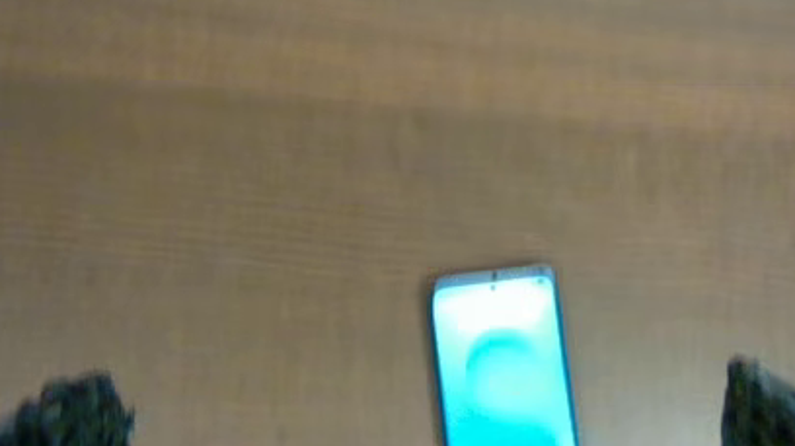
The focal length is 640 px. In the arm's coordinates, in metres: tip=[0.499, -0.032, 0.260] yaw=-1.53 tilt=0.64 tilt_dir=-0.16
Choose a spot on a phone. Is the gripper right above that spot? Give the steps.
Phone: at (511, 437)
Going straight down, the gripper lands at: (354, 321)
Offset right in the picture ≈ 0.089 m
Offset up in the picture ≈ -0.063 m
Picture right, in the arm's axes = (cos(yaw), sin(yaw)) = (cos(-1.53), sin(-1.53)) = (0.041, -0.999)
Picture up, in the arm's axes = (-sin(yaw), cos(yaw)) = (0.999, 0.041)
Move = offset right × picture right + offset up × picture up = 0.089 × (0.041, -0.999) + (-0.063) × (0.999, 0.041) = (-0.059, -0.091) m
New position = tip + move = (0.499, -0.032) + (-0.059, -0.091) = (0.440, -0.123) m
Length of the move = √((-0.059)² + (-0.091)²) = 0.108 m
Lined up (within 0.02 m)? 0.108 ≥ 0.02, so no
